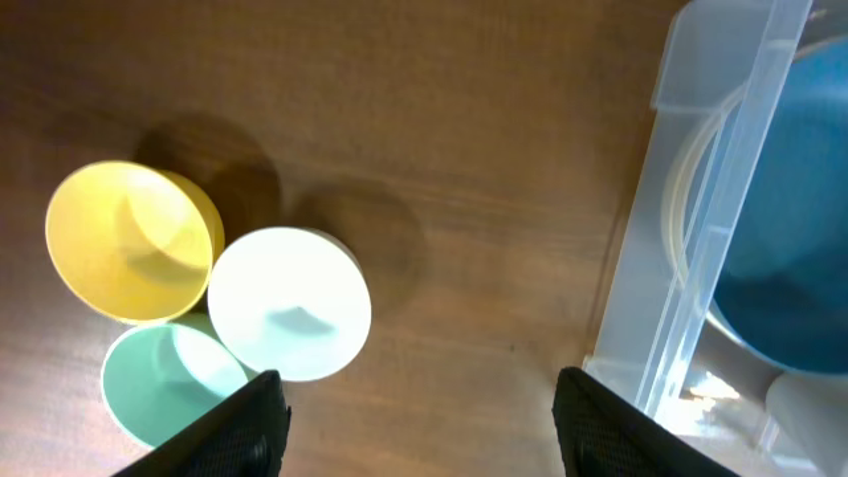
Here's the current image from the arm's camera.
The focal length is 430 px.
Quick check: fingertips to the green cup, along the approach axis, how far? A rough figure will do.
~22 cm
In which direction and by how much should the end effector translate sideways to align with the blue bowl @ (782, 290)? A rough figure will do.
26 cm right
In this wrist-cam shot, is the green cup on the left or the right side of the fingers?
left
How far should I advance the hand so its fingertips are level with the blue bowl? A rough figure will do.
~19 cm
